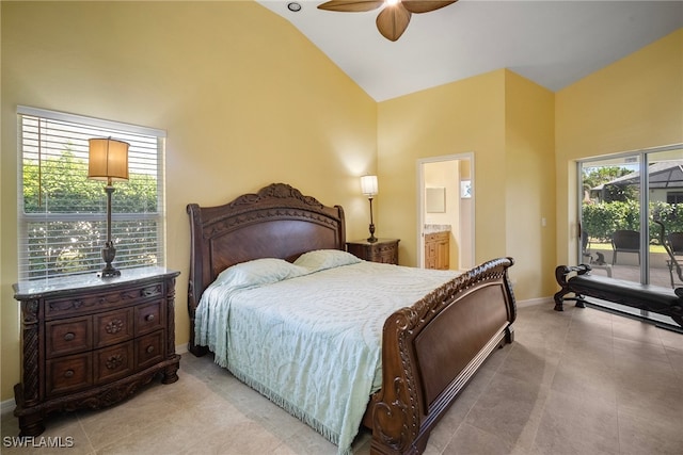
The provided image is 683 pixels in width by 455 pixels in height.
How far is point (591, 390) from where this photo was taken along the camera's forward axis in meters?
2.26

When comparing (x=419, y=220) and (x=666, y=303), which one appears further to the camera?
(x=419, y=220)

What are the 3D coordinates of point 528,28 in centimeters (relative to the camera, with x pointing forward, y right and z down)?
(331, 201, -214)

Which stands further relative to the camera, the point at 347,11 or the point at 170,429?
the point at 347,11

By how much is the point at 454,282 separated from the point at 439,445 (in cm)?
93

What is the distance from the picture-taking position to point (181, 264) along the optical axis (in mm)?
2914

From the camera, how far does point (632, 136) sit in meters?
3.76

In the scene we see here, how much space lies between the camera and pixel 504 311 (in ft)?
9.61

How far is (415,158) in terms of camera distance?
4.77m

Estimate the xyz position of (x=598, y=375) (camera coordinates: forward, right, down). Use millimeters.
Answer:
(2467, 2052, 1186)

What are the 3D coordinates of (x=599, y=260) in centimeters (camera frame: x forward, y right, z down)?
(436, 365, 47)

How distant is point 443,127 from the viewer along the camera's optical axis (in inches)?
176

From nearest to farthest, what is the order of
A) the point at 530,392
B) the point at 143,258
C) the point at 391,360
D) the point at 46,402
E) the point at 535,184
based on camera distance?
the point at 391,360, the point at 46,402, the point at 530,392, the point at 143,258, the point at 535,184

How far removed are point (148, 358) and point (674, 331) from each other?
16.6ft

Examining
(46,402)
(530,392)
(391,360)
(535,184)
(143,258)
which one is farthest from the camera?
(535,184)

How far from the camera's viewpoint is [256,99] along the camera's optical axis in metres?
3.49

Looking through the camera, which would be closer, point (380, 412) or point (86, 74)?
point (380, 412)

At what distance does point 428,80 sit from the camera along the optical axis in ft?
14.4

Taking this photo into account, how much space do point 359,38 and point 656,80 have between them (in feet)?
11.3

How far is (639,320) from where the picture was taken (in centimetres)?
365

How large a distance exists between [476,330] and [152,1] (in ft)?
12.7

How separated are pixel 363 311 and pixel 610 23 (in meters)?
4.00

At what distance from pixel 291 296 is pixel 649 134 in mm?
4485
